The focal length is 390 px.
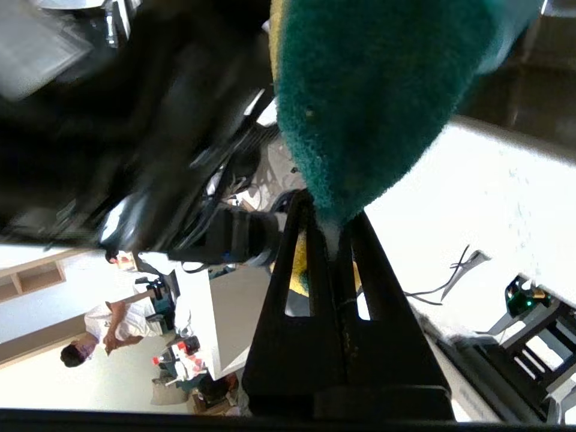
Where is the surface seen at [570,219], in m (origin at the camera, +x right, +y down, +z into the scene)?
(0.190, 0.003, 0.257)

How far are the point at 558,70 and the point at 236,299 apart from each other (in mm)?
1441

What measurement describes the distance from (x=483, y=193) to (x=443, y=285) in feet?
3.239

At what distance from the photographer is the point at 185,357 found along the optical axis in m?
1.648

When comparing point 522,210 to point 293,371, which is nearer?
point 293,371

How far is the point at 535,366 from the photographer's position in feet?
2.632

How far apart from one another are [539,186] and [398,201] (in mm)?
146

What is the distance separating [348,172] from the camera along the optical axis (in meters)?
0.096

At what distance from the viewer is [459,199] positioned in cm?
33.1

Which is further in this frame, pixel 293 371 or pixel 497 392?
pixel 497 392

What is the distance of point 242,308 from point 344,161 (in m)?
1.626

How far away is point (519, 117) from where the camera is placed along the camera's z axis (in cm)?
43.2

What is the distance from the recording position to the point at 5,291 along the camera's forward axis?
3.983 meters

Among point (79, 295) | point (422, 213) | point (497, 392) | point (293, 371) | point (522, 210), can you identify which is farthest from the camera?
point (79, 295)

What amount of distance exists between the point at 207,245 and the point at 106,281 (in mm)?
4450

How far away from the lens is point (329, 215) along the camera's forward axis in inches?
3.97

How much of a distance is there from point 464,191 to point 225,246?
28.0 cm

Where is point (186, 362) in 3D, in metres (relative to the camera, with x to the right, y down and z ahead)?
(-0.429, 0.623, 1.637)

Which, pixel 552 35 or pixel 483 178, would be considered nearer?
pixel 483 178

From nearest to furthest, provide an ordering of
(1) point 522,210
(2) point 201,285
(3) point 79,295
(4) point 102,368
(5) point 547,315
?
(1) point 522,210
(5) point 547,315
(2) point 201,285
(4) point 102,368
(3) point 79,295

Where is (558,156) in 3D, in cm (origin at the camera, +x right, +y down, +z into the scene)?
(17.9, -3.9, 25.4)

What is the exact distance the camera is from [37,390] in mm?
3049

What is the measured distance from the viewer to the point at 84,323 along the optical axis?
3.274 m
